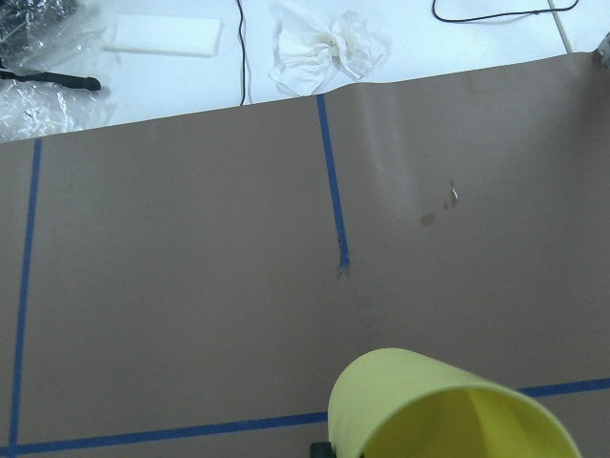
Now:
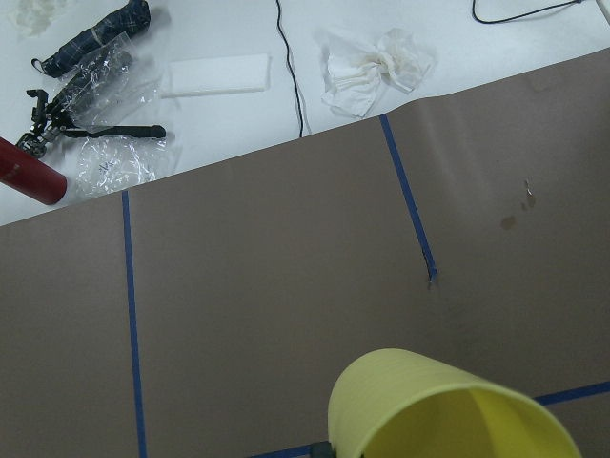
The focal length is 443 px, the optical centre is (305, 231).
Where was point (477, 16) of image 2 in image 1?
[437, 13]
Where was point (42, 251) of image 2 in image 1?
out of view
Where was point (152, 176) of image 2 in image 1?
[79, 131]
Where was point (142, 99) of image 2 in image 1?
[78, 47]
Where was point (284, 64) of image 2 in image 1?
[236, 33]
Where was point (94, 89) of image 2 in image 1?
[28, 29]
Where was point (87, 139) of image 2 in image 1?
[14, 82]
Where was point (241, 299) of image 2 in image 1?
[144, 267]
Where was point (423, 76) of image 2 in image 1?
[374, 65]
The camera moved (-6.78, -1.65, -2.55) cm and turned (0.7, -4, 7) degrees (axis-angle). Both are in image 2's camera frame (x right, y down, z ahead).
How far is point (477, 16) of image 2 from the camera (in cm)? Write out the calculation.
Same point in image 1: (437, 13)
Lens distortion: small
Corrected for the turn = (437, 13) rotated by (-0.7, 4, -7) degrees = (442, -1)
Shift in x = 442 - 477 = -35 px
Pixels from centre = 442 - 305 = 137 px
Depth = (focal length * move right - pixels from centre * move ahead) / shift = (443 * (-6.78) - 137 * (-2.55)) / (-35) = (-3003.54 - (-349.35)) / (-35) = -2654.19 / (-35) = 75.8 cm
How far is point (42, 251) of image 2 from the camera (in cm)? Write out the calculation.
Same point in image 1: out of view, so can't triangulate
Depth ≈ 66.1 cm
